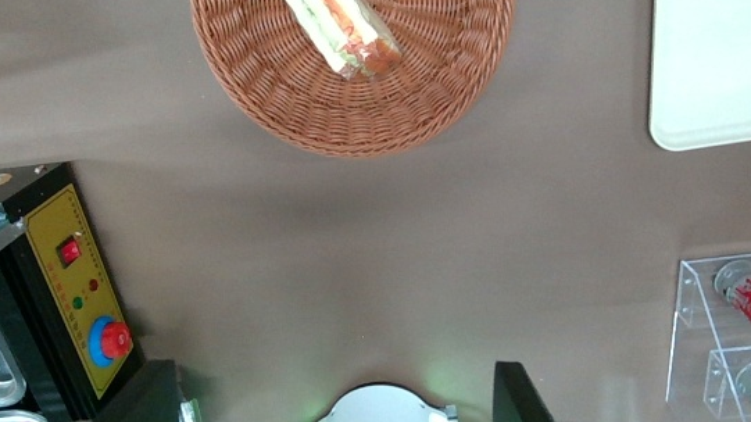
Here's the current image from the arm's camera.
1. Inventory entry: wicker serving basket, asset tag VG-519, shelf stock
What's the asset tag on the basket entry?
VG-519
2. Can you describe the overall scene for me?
It's a view down onto a plain grey-brown surface with a woven basket at the top holding a wrapped sandwich. A black machine with a yellow control panel sits on the left, and a white tray and a clear plastic holder are on the right. A white rounded part and dark pieces show along the bottom edge.
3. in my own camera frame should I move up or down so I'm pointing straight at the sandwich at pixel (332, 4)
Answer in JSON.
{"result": "up"}
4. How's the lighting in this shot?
Fairly even, with soft shadows and a faint greenish glow near the bottom.
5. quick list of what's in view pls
Wicker basket, wrapped sandwich, yellow-panelled machine, white tray, clear plastic holder with bottles or cans, dark gripper-like parts
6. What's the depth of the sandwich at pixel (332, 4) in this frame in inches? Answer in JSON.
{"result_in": 17.5}
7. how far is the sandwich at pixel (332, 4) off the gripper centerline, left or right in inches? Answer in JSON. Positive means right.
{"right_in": -1.0}
